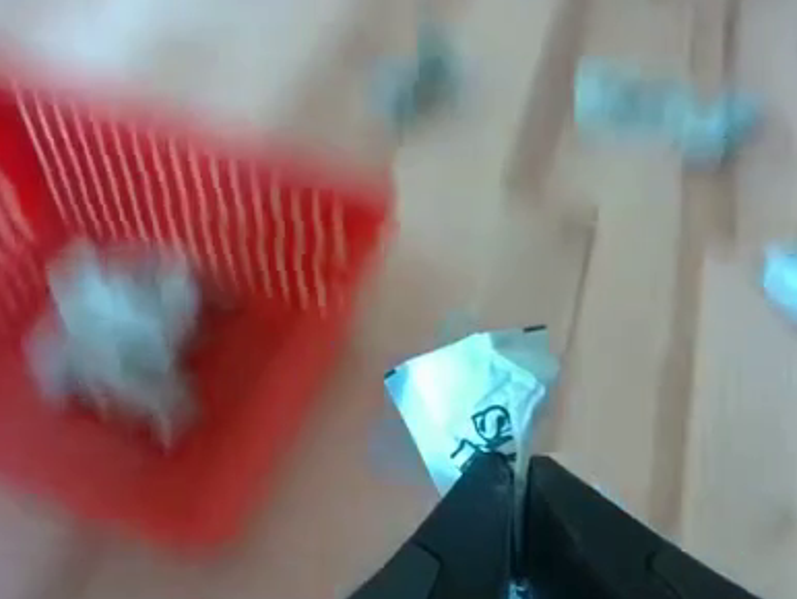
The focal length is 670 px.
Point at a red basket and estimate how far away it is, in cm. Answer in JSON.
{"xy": [11, 168], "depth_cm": 22.8}
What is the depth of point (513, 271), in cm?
25.4
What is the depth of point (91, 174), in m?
0.225
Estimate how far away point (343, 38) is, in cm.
31.9
